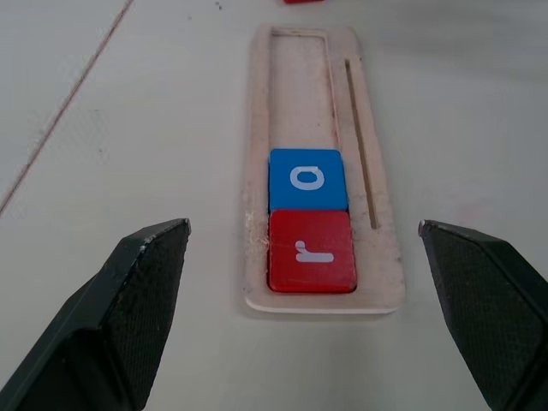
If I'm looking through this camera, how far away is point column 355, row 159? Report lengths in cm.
15 cm.

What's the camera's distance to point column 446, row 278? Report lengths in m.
Looks like 0.09 m.

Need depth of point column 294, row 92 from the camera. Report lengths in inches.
7 in.

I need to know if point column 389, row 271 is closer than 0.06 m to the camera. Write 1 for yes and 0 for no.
0

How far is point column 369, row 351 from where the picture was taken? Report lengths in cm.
Close to 11 cm.

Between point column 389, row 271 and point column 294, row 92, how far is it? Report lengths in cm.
Roughly 10 cm in a straight line.

